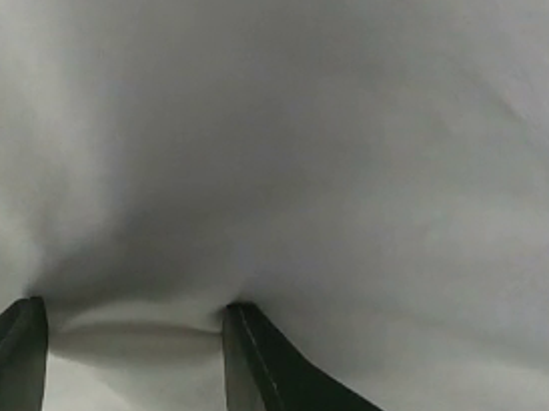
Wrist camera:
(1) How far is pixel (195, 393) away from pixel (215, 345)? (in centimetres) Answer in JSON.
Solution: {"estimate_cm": 1.6}
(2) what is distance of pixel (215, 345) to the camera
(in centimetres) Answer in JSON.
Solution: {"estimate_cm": 15.3}
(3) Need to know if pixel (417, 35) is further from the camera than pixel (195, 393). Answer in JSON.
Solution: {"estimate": false}
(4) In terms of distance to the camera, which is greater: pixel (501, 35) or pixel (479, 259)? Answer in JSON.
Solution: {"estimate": "pixel (479, 259)"}
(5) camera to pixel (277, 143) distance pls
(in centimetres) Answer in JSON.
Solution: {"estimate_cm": 12.3}
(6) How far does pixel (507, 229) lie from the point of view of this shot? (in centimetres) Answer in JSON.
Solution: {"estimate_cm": 13.1}
